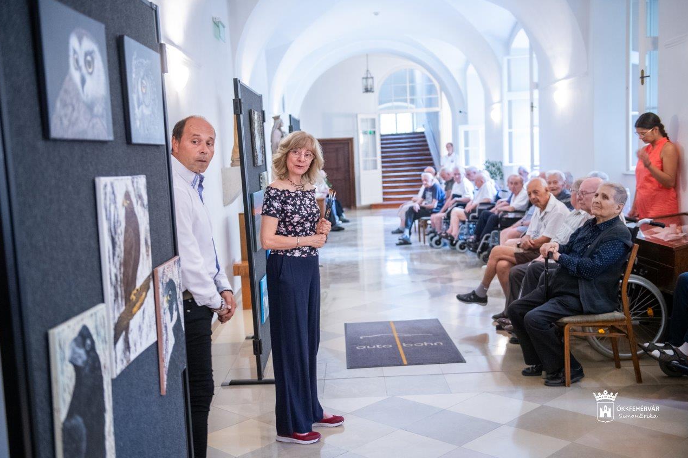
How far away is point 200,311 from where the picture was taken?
253cm

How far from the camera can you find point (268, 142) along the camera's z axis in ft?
38.6

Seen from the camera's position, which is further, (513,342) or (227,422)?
(513,342)

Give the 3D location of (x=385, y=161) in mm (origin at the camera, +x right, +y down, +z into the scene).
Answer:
(1456, -2388, 22098)

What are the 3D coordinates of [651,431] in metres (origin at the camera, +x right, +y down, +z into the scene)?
(1.60, 1.05, 3.27)

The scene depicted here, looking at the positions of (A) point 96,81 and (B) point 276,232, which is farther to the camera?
(B) point 276,232

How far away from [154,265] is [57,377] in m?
0.69

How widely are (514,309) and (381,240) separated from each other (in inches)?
316

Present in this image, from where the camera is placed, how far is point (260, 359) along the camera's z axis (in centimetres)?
429

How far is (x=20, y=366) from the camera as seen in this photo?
1.16 metres

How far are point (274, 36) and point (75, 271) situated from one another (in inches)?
430

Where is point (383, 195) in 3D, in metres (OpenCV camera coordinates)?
(1.30, -1.12, 20.82)

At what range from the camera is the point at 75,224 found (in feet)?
4.49

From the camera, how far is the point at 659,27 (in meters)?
5.66

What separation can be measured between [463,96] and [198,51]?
39.0 ft

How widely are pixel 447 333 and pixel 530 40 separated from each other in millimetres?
6311

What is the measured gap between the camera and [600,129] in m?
7.87

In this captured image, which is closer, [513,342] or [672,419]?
[672,419]

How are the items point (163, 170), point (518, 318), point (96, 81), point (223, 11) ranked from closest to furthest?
point (96, 81) < point (163, 170) < point (518, 318) < point (223, 11)

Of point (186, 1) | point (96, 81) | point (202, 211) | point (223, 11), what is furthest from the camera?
point (223, 11)

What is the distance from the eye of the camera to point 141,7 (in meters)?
1.87

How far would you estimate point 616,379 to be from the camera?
13.4 ft

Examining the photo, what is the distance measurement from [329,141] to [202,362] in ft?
60.2
